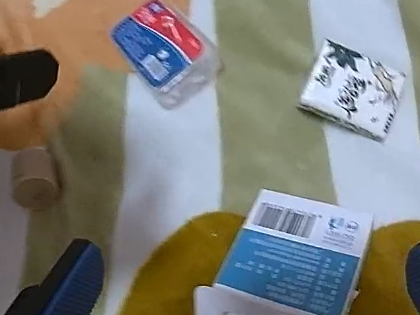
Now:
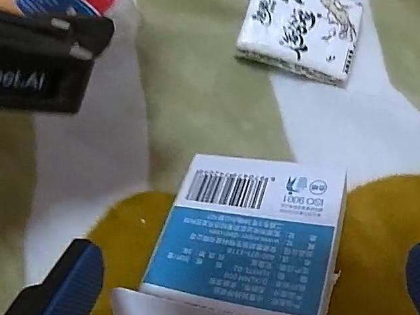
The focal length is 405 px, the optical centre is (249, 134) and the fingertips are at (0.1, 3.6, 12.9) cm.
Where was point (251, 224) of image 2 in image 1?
[300, 248]
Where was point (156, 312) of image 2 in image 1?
[225, 304]
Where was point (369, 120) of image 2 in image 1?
[398, 174]
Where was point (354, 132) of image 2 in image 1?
[385, 182]
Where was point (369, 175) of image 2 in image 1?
[391, 218]
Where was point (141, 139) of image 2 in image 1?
[216, 168]
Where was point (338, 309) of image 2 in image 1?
out of view
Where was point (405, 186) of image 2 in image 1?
[418, 230]
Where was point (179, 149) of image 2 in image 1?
[246, 180]
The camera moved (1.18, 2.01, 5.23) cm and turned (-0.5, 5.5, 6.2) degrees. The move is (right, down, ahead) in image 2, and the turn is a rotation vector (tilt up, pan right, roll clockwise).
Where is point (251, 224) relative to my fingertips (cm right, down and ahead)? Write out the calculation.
Match in image 1: (300, 248)
Lens distortion: too large to triangulate
Depth ≈ 14.2 cm
Right of the camera = (x - centre x) * depth / focal length = (251 - 249) * 14.2 / 405 = 0.1 cm
Down from the camera = (y - centre y) * depth / focal length = (224 - 134) * 14.2 / 405 = 3.2 cm
Offset = (right, down, depth) - fingertips = (0.1, 3.2, 14.2) - (0.1, 3.6, 12.9) = (0.0, -0.4, 1.3) cm
Between the fingers? maybe
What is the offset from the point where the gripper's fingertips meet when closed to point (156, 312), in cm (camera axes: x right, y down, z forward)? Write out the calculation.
Match in image 1: (225, 304)
Lens distortion: too large to triangulate
Depth ≈ 12.0 cm
Right of the camera ≈ -3.0 cm
Down from the camera ≈ 5.8 cm
Offset = (right, down, depth) - fingertips = (-3.0, 5.8, 12.0) - (0.1, 3.6, 12.9) = (-3.1, 2.2, -0.9) cm
Between the fingers? no
